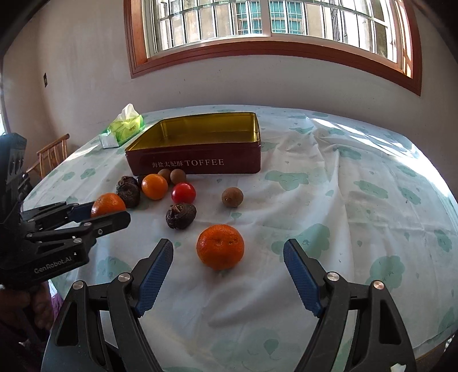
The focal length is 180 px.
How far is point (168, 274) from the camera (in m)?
0.15
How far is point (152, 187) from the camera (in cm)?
22.3
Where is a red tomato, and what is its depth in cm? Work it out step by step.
Pixel: (183, 193)
Endpoints: (171, 192), (195, 193)
Apparent span = sqrt((195 - 171)^2 + (193 - 192)^2) = 24 px
Real span: about 3.0 cm
Distance = focal length * real span / apparent span = 180 * 3.0 / 24 = 22.5 cm
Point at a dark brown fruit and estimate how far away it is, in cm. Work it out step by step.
Pixel: (180, 215)
Endpoints: (166, 214), (195, 217)
Apparent span = sqrt((195 - 166)^2 + (217 - 214)^2) = 29 px
Real span: about 3.3 cm
Distance = focal length * real span / apparent span = 180 * 3.3 / 29 = 20.5 cm
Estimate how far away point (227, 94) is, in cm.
71.6
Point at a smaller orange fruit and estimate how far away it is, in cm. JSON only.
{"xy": [155, 186], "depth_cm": 22.3}
